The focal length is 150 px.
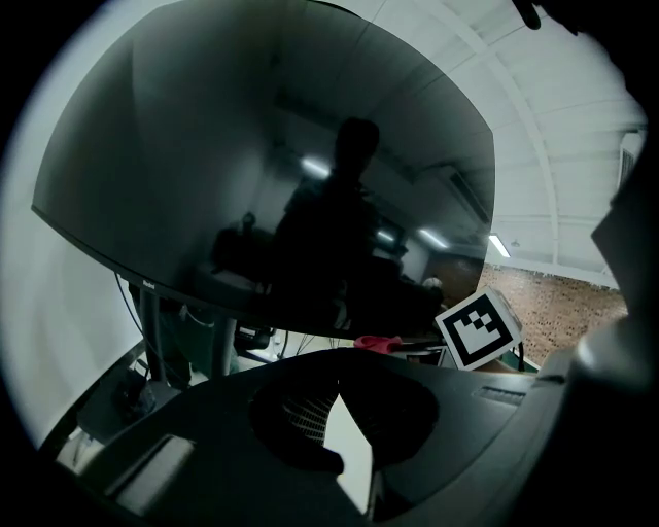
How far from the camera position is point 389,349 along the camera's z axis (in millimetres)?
200

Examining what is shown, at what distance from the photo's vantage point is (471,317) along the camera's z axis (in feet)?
0.38

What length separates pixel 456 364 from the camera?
4.15 inches

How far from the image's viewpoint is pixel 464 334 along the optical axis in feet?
0.37

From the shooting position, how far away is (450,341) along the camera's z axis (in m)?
0.12
